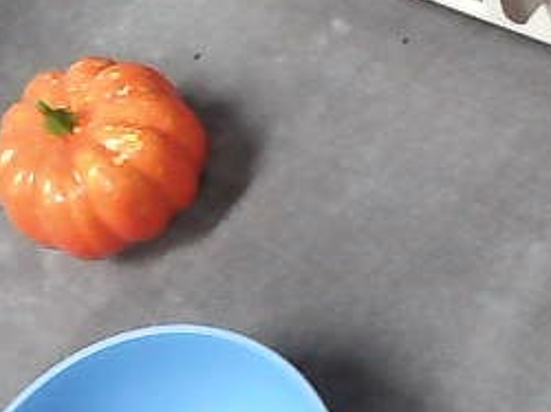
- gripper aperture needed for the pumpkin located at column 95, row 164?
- 3.2 inches
